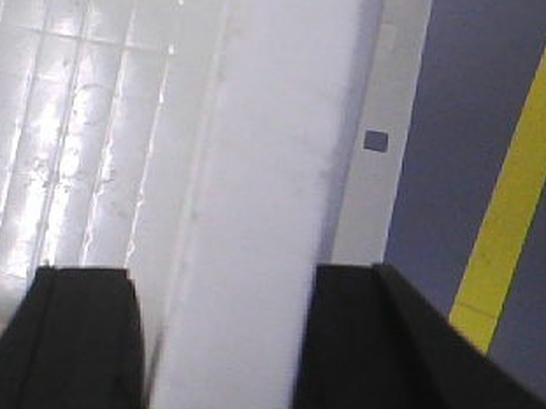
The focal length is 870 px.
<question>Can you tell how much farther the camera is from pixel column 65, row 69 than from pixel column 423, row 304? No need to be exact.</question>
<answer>approximately 22 cm</answer>
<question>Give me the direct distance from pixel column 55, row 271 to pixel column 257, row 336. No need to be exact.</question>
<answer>approximately 3 cm</answer>
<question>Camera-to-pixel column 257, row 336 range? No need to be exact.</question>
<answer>approximately 9 cm</answer>
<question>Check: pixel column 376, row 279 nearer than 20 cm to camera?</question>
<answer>yes</answer>
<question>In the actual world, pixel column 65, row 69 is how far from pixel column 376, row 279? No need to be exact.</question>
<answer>approximately 25 cm</answer>
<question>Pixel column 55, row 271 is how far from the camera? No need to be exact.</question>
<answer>approximately 11 cm</answer>
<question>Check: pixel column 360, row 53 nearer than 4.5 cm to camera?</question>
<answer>no</answer>
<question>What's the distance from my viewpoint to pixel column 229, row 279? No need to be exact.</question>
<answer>approximately 9 cm</answer>
